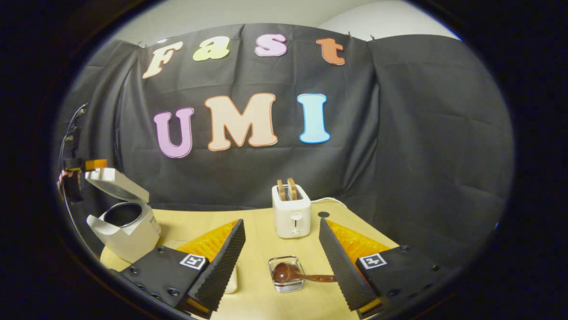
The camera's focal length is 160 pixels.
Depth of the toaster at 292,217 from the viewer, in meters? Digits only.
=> 0.48
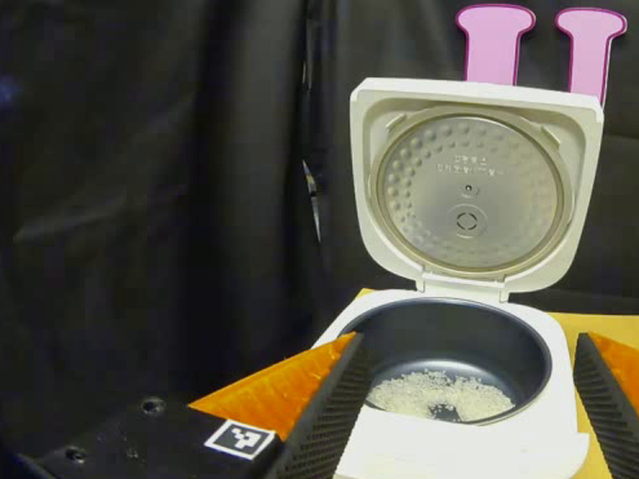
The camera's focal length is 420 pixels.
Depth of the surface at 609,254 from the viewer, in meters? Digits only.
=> 0.67
